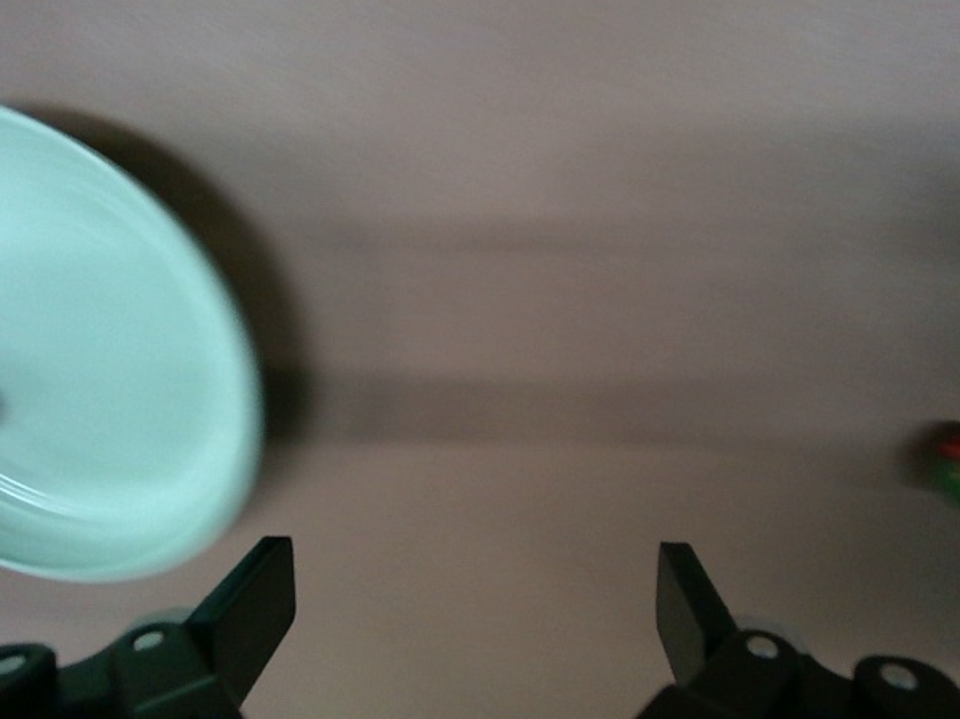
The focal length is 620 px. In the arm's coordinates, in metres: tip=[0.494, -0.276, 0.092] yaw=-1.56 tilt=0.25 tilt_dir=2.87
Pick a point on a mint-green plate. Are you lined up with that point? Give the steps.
Mint-green plate: pixel (133, 416)
Spot straight below the gripper: (506, 417)
Gap right in the picture ≈ -0.161 m
Gap up in the picture ≈ 0.001 m
Picture right, in the arm's axes = (cos(yaw), sin(yaw)) = (cos(-1.56), sin(-1.56)) = (0.011, -1.000)
Picture up, in the arm's axes = (-sin(yaw), cos(yaw)) = (1.000, 0.011)
Move = gap right × picture right + gap up × picture up = -0.161 × (0.011, -1.000) + 0.001 × (1.000, 0.011) = (-0.001, 0.161) m
New position = tip + move = (0.494, -0.276) + (-0.001, 0.161) = (0.493, -0.115) m
Length of the move = √((-0.001)² + 0.161²) = 0.161 m
Lined up (within 0.02 m)? 0.161 ≥ 0.02, so no
